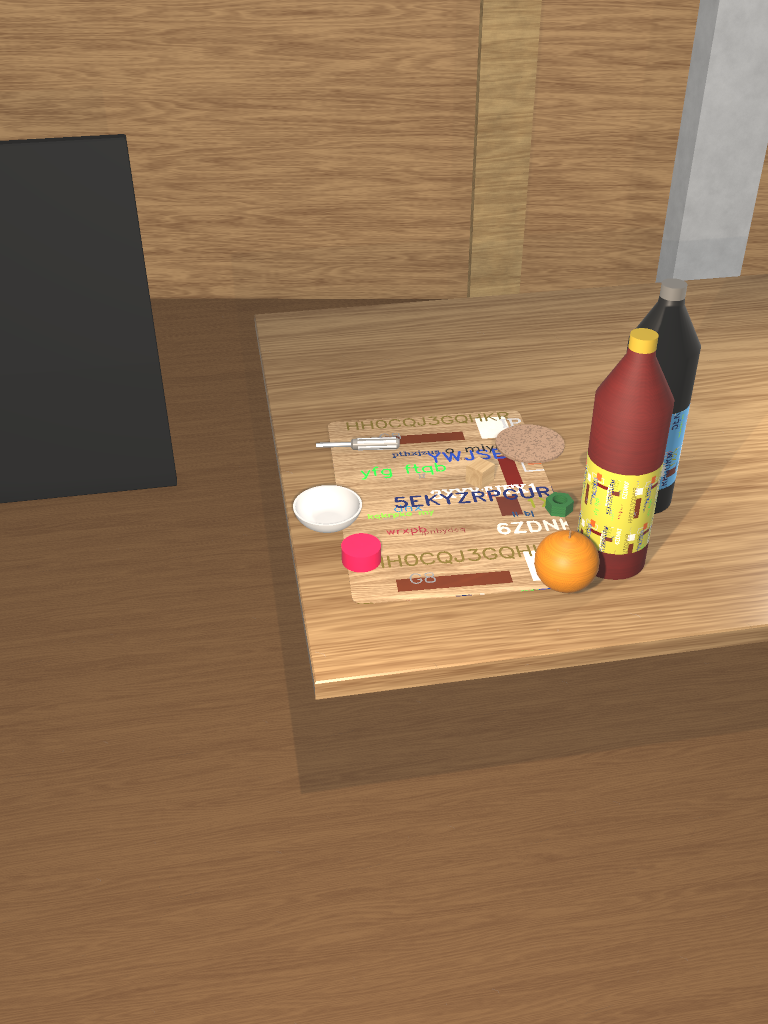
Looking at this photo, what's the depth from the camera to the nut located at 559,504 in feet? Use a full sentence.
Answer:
From the lens, the nut located at 559,504 is about 4.5 feet away.
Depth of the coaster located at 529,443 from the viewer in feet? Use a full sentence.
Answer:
Measured from the camera, the coaster located at 529,443 is 5.0 feet away.
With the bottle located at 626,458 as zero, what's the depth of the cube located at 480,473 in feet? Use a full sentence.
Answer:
Measured from the camera, the cube located at 480,473 sits behind the bottle located at 626,458 by 0.8 feet.
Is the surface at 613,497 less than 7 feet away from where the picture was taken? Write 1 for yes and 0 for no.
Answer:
1
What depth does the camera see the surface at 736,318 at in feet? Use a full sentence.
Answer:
The depth at the surface at 736,318 is 6.1 feet.
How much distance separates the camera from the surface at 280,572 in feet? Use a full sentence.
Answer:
The surface at 280,572 has a depth from the camera of 8.9 feet.
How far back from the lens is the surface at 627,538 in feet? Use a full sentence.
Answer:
The depth at the surface at 627,538 is 4.1 feet.
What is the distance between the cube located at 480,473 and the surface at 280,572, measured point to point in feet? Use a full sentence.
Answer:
Between the cube located at 480,473 and the surface at 280,572, the distance is 4.5 feet.
